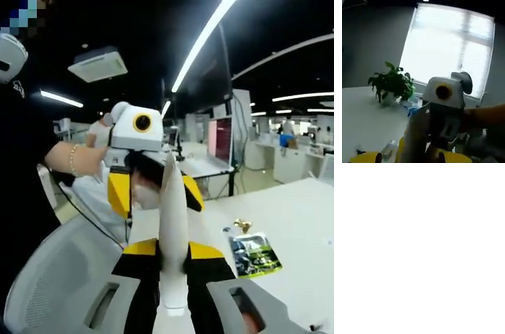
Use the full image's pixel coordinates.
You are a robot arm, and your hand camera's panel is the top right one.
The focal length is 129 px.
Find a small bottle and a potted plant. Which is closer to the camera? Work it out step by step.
Small bottle: at (387, 150), depth: about 45.1 cm
Potted plant: at (395, 84), depth: about 104.9 cm
Compare the depths: 45.1 < 104.9
Closer: small bottle
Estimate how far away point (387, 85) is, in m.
1.042
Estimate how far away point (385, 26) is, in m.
2.758
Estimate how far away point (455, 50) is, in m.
2.374
